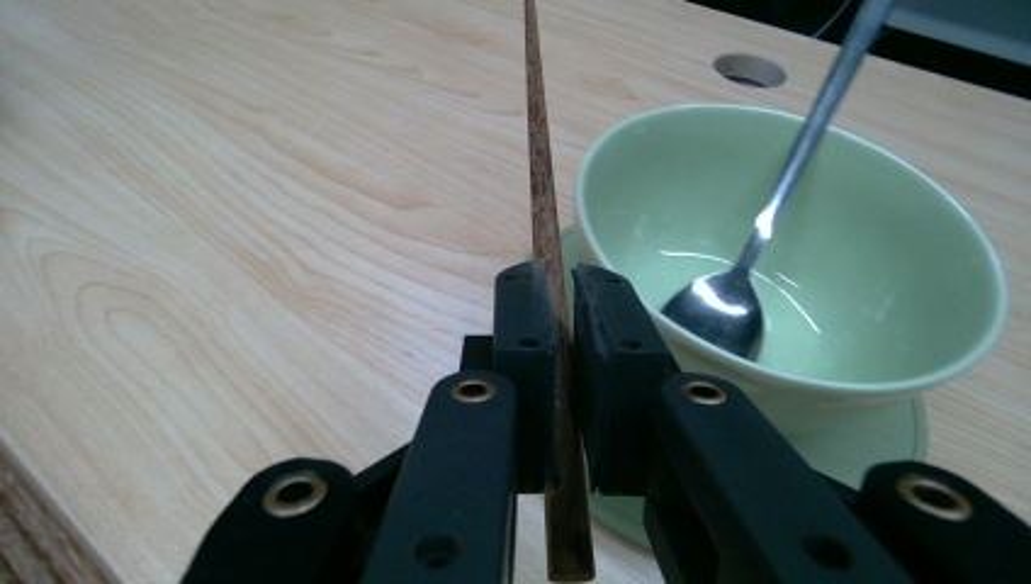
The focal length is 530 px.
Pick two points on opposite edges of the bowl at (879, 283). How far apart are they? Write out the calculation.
Physical size ≈ 11.6 cm
Opposite edges: (599, 139), (959, 371)
Size in pixels = √((959 − 599)² + (371 − 139)²) = 428 px
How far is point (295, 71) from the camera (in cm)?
33.9
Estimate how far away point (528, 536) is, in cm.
16.0
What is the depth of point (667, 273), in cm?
21.5
